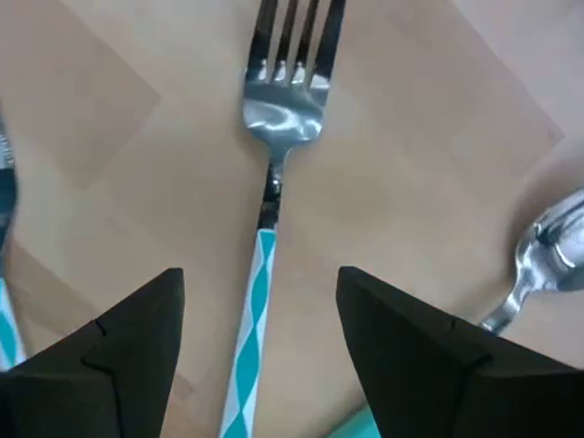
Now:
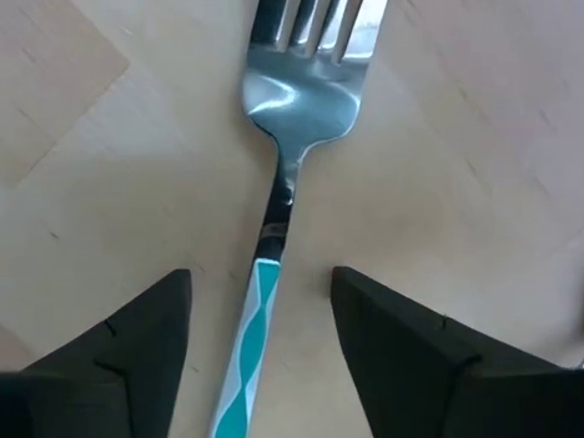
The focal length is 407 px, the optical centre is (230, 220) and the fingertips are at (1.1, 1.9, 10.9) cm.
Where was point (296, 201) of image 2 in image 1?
[284, 186]
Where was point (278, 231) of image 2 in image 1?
[273, 207]
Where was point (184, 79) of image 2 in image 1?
[201, 106]
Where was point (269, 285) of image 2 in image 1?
[268, 248]
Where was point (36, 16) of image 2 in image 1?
[99, 71]
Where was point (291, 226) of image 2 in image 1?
[281, 204]
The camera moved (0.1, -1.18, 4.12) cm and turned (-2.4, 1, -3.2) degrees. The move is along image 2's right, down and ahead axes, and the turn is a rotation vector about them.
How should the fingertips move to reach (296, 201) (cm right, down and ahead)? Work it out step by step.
Same point in image 1: (284, 186)
Lens distortion: small
Without the rotation = (284, 186) rotated by (2.4, -1, 3.2) degrees = (279, 172)
Disparity in y = 172 - 201 = -29 px
Pixels from centre = 172 - 220 = -48 px
Depth = (focal length × move down - pixels from centre × move ahead) / disparity = (407 × (-1.18) - (-48) × 4.12) / (-29) = (-480.26 - (-197.76)) / (-29) = -282.5 / (-29) = 9.7 cm
Right of the camera = (x - centre x) × depth / focal length = (296 - 230) × 9.7 / 407 = 1.6 cm
Down from the camera = (y - centre y) × depth / focal length = (201 - 220) × 9.7 / 407 = -0.5 cm
From the fingertips = (right, down, depth) - fingertips = (1.6, -0.5, 9.7) - (1.1, 1.9, 10.9) = (0.5, -2.4, -1.2) cm
Between the fingers? no
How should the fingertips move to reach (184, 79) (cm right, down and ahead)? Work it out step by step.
Same point in image 1: (201, 106)
Lens distortion: small
Without the rotation = (201, 106) rotated by (2.4, -1, 3.2) degrees = (200, 86)
Disparity in x = 200 - 184 = 16 px
Pixels from centre = 200 - 230 = -30 px
Depth = (focal length × move right - pixels from centre × move ahead) / disparity = (407 × 0.1 - (-30) × 4.12) / 16 = (40.7 - (-123.6)) / 16 = 164.3 / 16 = 10.3 cm
Right of the camera = (x - centre x) × depth / focal length = (184 - 230) × 10.3 / 407 = -1.2 cm
Down from the camera = (y - centre y) × depth / focal length = (79 - 220) × 10.3 / 407 = -3.6 cm
From the fingertips = (right, down, depth) - fingertips = (-1.2, -3.6, 10.3) - (1.1, 1.9, 10.9) = (-2.3, -5.5, -0.6) cm
Between the fingers? no
